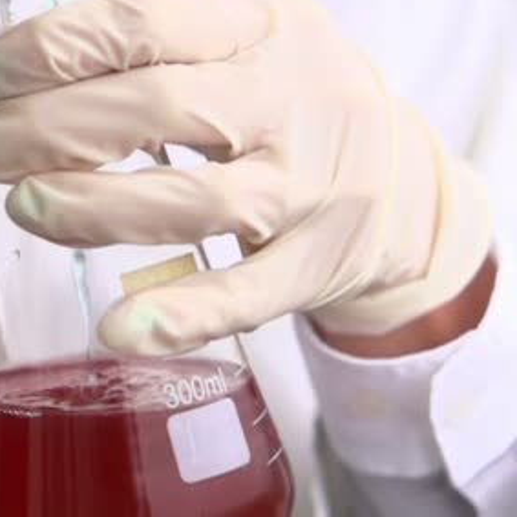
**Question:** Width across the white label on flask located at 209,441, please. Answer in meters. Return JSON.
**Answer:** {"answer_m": 0.020}

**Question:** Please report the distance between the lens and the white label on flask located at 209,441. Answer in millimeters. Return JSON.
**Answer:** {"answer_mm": 645}

